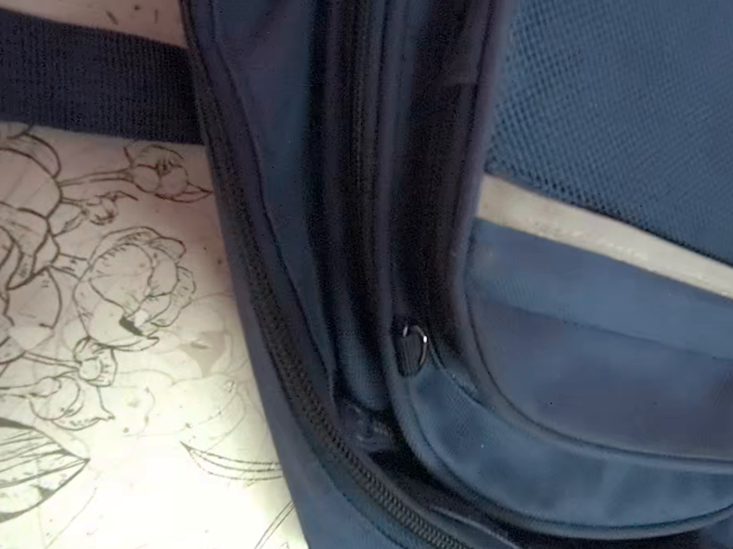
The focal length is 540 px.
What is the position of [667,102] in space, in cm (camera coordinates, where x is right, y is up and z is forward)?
(8.6, 4.6, 14.6)

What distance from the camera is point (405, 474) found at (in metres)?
0.135

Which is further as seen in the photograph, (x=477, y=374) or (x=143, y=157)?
(x=143, y=157)

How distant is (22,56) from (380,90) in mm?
86

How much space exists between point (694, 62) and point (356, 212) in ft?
0.368

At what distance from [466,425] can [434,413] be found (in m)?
0.011

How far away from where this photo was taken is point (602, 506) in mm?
162

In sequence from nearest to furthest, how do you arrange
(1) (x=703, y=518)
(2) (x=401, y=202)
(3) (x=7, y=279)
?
(2) (x=401, y=202), (3) (x=7, y=279), (1) (x=703, y=518)

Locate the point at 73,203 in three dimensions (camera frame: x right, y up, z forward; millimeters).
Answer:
(-74, 17, 147)

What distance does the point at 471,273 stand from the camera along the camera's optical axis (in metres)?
0.120

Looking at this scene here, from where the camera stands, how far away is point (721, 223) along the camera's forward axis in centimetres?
16.4

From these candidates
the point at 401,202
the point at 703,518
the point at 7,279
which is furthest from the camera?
the point at 703,518

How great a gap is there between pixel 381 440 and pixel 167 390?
0.223 ft

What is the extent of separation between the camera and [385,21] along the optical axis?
4.48 inches

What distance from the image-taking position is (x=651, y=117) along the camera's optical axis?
0.143 meters

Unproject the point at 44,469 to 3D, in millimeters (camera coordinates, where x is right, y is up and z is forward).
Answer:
(-83, -48, 150)

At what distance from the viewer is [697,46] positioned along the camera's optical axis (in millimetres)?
150

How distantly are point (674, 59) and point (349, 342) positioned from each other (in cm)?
11.8

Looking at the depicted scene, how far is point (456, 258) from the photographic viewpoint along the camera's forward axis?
0.116 metres

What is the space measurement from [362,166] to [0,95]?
86mm

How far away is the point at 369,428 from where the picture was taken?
0.132m

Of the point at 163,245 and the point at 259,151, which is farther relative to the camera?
the point at 163,245

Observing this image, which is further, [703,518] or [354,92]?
[703,518]
